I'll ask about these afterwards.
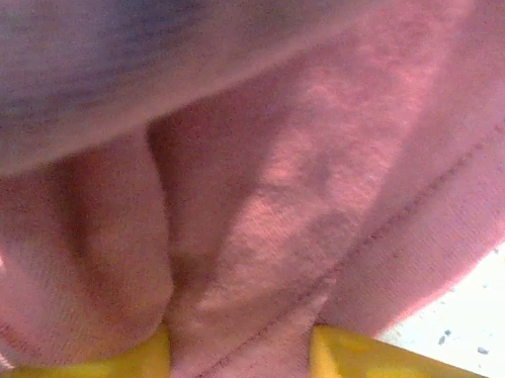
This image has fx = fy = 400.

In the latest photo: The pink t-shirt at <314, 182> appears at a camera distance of 8.1 cm.
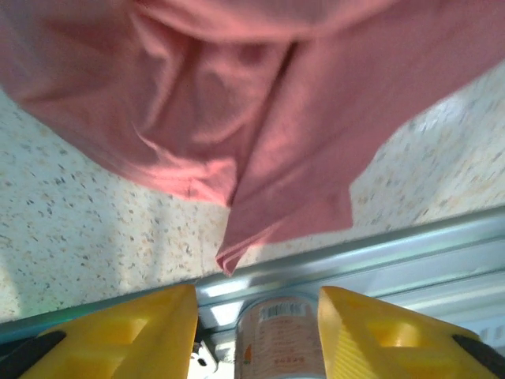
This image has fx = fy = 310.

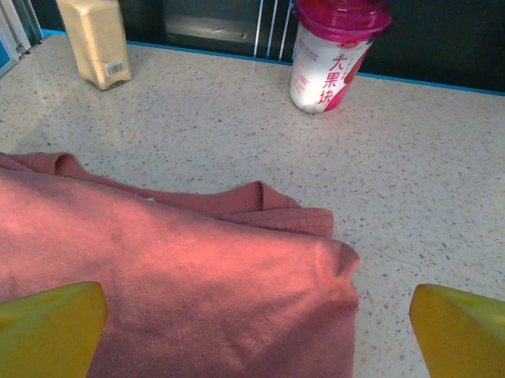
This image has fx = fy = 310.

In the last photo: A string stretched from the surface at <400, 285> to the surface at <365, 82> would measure 29.0 cm.
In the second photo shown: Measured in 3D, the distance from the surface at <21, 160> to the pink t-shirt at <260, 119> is 12.5 cm.
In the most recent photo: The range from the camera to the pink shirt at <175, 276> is 18.4 cm.
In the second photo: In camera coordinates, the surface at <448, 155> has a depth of 16.0 cm.
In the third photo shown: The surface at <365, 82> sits 40.9 cm from the camera.
